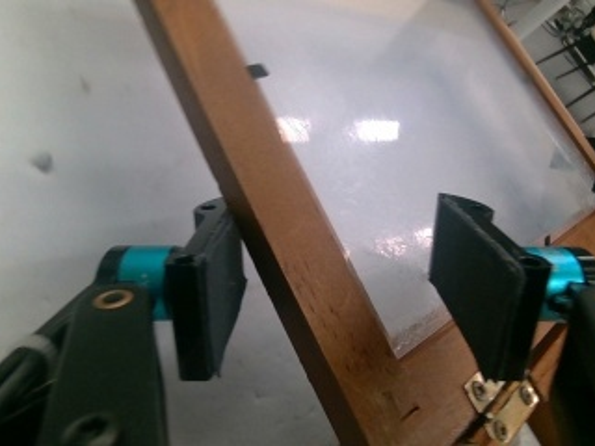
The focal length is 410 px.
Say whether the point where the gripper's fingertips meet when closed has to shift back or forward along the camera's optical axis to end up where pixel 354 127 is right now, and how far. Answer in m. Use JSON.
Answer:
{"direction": "forward", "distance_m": 0.091}

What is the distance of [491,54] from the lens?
1.259 feet

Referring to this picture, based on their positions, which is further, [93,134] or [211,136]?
[93,134]

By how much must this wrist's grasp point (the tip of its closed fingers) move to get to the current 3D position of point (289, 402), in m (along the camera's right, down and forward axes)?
(-0.014, 0.046, 0.007)

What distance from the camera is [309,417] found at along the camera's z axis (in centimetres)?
12.2

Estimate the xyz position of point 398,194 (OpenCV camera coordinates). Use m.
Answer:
(0.050, -0.014, 0.197)

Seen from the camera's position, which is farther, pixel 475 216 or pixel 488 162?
pixel 488 162

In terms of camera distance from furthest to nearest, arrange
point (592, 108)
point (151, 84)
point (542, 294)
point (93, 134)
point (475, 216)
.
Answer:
1. point (592, 108)
2. point (151, 84)
3. point (93, 134)
4. point (475, 216)
5. point (542, 294)

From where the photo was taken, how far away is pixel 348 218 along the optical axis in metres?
0.169

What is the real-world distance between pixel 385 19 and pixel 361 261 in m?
0.209

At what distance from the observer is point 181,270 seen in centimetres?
7.1

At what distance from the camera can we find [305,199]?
9.2cm

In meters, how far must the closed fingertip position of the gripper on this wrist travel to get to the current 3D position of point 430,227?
0.100

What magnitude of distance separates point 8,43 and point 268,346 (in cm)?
12.3

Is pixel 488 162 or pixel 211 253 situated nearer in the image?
pixel 211 253

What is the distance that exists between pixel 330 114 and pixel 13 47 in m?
0.127

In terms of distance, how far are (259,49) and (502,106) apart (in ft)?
0.783

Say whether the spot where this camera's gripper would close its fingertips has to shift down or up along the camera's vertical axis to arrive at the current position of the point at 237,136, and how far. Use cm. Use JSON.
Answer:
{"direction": "up", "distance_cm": 2.7}

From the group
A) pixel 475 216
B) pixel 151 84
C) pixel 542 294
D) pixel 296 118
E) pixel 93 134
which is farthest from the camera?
pixel 296 118

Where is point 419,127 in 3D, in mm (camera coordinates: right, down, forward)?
(73, -58, 242)

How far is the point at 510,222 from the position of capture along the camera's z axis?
243 millimetres

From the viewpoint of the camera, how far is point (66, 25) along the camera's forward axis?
0.456 feet

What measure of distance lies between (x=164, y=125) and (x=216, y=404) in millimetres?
93

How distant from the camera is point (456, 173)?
9.40 inches

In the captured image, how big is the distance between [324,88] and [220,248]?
5.88 inches

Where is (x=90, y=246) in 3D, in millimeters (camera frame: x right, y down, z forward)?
(-57, 6, 111)

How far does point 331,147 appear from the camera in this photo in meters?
0.188
